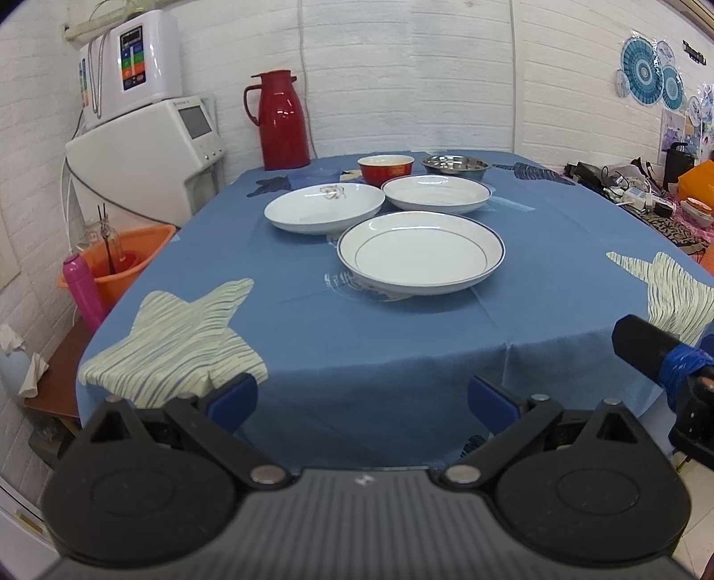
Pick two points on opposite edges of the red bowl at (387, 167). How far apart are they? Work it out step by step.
Real size ≈ 9.6 cm
Opposite edges: (361, 173), (412, 167)
Size in the image = √((412 − 361)² + (173 − 167)²) = 51 px
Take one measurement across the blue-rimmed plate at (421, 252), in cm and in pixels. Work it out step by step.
Real size ≈ 17.7 cm
Opposite edges: (337, 253), (505, 253)
Size in the image = 505 − 337 = 168 px
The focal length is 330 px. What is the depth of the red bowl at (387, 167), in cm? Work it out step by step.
Depth = focal length × real size / size in the image = 330 × 9.6 / 51 = 62.1 cm
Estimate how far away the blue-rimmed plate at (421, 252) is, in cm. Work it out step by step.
Depth = focal length × real size / size in the image = 330 × 17.7 / 168 = 34.8 cm
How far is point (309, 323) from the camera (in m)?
0.296
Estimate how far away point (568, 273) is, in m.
0.339
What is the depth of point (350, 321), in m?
0.296
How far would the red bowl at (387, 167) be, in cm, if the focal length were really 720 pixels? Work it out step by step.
Depth = focal length × real size / size in the image = 720 × 9.6 / 51 = 135.5 cm
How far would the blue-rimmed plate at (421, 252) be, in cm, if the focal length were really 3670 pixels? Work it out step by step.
Depth = focal length × real size / size in the image = 3670 × 17.7 / 168 = 386.7 cm
